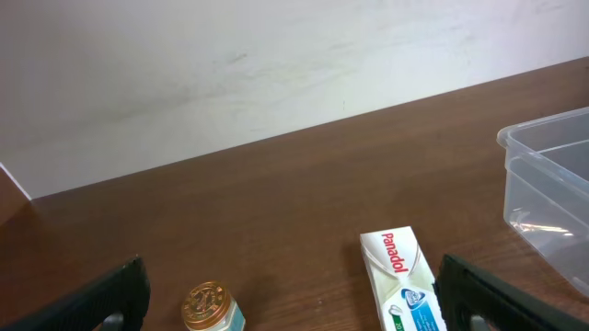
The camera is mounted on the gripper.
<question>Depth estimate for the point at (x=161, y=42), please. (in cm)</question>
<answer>about 53.9cm</answer>
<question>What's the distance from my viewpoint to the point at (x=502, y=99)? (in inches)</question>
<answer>about 21.3in</answer>
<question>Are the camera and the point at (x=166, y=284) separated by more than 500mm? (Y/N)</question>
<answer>N</answer>
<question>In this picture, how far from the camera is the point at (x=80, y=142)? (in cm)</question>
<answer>about 61.4cm</answer>
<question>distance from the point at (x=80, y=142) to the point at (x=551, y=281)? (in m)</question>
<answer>about 0.768m</answer>
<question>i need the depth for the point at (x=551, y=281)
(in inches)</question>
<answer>about 9.6in</answer>
